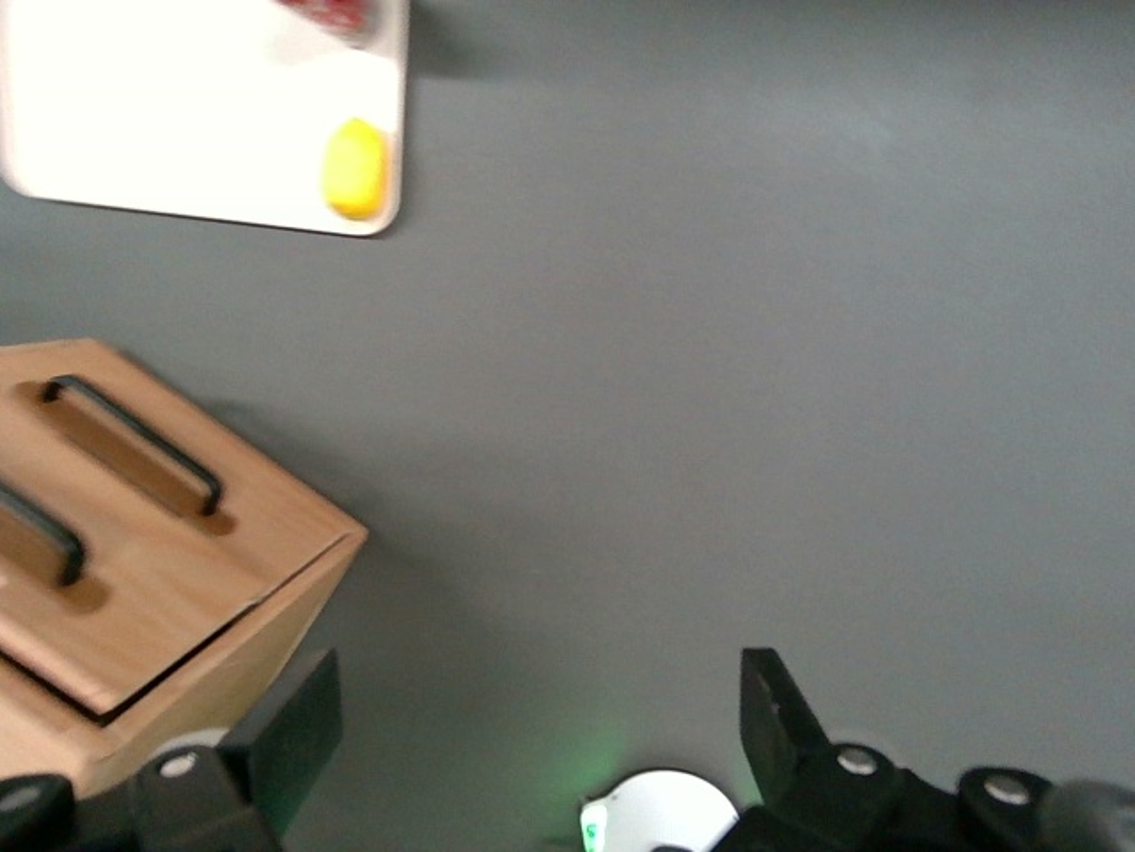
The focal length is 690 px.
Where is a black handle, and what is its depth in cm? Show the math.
Position in the image: (22, 506)
Opposite edges: (20, 493), (79, 575)
Size in the image = sqrt((79 - 20)^2 + (575 - 493)^2) = 101 px
Actual size: about 6.5 cm
Depth = focal length * actual size / size in the image = 690 * 6.5 / 101 = 44.4 cm
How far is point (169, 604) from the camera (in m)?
0.454
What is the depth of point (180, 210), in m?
0.625
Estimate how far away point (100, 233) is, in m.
0.640
